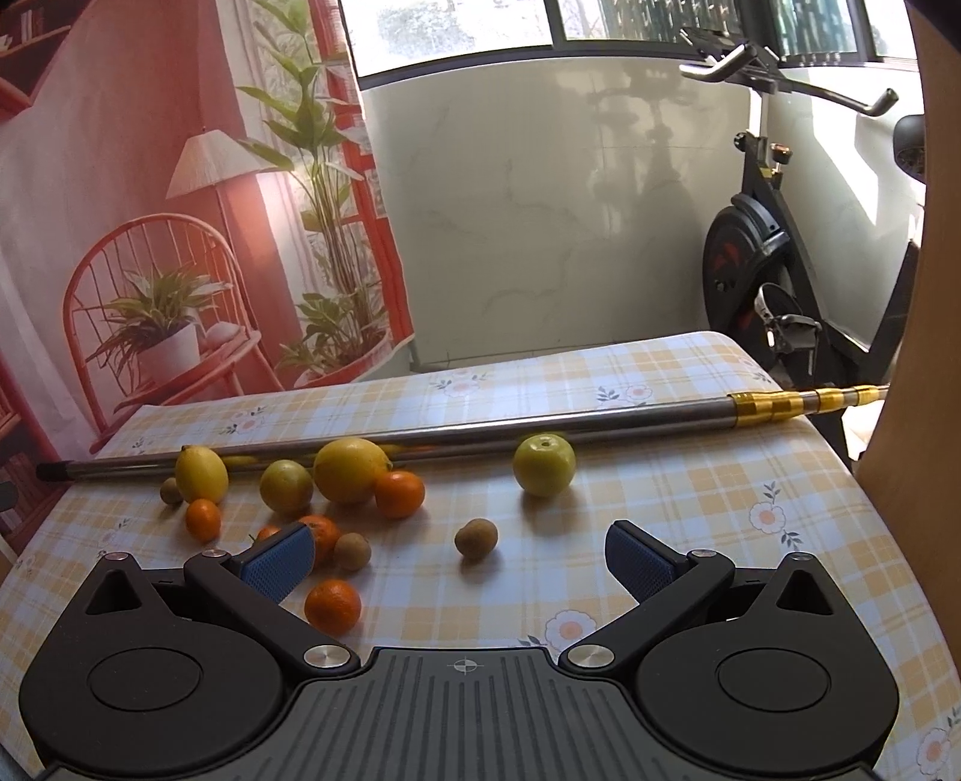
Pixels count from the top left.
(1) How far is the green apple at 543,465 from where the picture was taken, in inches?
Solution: About 12.3 inches.
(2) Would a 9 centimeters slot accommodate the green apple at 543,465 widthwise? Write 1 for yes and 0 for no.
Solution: 1
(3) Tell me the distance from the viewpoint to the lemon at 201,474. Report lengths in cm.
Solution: About 36.3 centimeters.
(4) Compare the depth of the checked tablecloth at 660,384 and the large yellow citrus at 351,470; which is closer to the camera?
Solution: The large yellow citrus.
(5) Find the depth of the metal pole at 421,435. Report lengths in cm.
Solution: About 38.0 centimeters.
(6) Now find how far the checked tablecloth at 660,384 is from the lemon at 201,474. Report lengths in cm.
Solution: About 45.3 centimeters.
